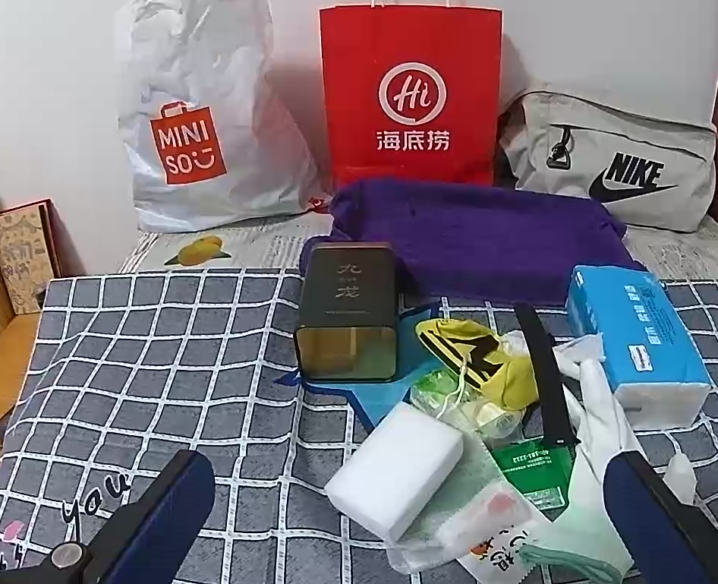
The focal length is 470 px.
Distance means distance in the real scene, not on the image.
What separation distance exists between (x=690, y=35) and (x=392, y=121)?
0.582m

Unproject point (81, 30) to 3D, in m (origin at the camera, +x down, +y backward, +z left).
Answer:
(-0.434, -0.583, 0.471)

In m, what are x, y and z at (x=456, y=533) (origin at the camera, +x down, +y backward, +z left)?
(0.149, -0.256, -0.058)

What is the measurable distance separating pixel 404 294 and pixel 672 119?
19.49 inches

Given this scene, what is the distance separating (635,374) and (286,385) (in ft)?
0.900

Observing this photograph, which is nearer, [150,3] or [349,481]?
[349,481]

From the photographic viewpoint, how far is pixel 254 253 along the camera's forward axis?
0.555m

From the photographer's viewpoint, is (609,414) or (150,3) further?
(150,3)

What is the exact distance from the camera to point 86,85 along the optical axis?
639mm

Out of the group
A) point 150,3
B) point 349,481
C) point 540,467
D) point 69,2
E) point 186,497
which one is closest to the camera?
point 186,497

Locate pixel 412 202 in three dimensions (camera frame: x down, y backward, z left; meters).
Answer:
(-0.120, -0.616, -0.070)

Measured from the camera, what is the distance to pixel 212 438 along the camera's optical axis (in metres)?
0.336

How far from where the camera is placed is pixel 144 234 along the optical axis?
629 millimetres

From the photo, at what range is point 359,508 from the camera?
250mm

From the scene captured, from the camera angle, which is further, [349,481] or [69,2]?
[69,2]

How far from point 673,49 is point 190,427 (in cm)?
90.2

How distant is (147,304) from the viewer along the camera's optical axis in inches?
18.35

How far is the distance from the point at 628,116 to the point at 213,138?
0.558 metres

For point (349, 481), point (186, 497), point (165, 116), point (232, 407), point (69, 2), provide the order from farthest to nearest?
point (69, 2) → point (165, 116) → point (232, 407) → point (349, 481) → point (186, 497)

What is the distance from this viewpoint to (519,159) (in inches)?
24.56

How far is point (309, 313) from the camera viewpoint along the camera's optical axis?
1.186 ft

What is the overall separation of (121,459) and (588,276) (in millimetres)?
432

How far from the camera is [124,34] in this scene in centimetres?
43.7
